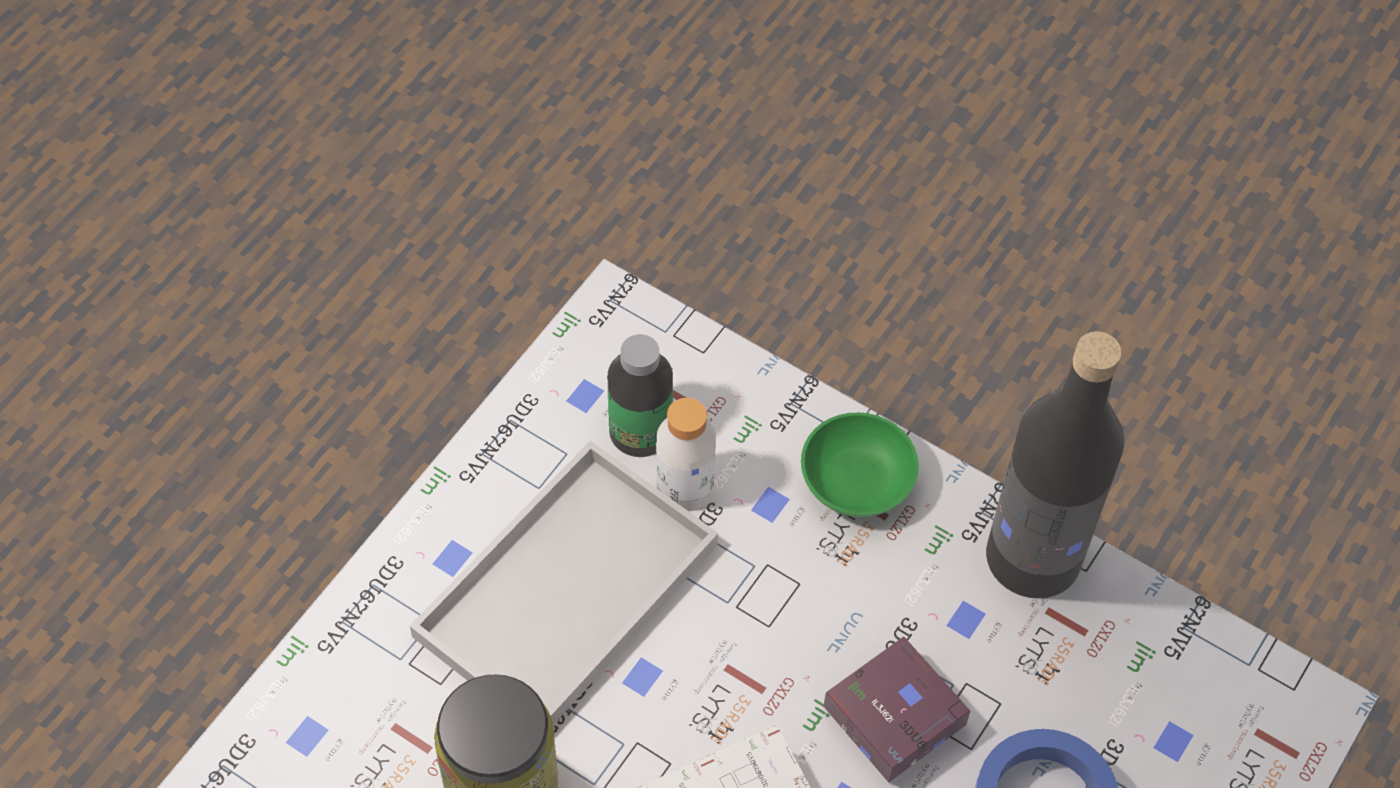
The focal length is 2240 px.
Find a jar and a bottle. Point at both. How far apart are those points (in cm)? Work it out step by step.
Jar: at (495, 736), depth ≈ 155.9 cm
Bottle: at (1058, 477), depth ≈ 158.9 cm
Offset across the image ≈ 43.6 cm
Depth offset = 158.9 − 155.9 = 3.0 cm
Straight-line distance = √(offset across the image² + depth offset²) = √(43.6² + 3.0²) = 43.7 cm
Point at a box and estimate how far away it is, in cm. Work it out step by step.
Position in the image: (896, 709)
Opposite edges: (862, 667), (931, 749)
Apparent span = √((931 − 862)² + (749 − 667)²) = 107 px
True span ≈ 8.1 cm
Distance from the camera = focal length × true span ÷ apparent span = 2240 × 8.1 ÷ 107 = 169.6 cm
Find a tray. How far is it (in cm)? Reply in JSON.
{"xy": [567, 581], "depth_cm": 174.5}
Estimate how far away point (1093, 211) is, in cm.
293.0
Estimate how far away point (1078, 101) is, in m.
3.03
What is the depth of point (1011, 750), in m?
1.66
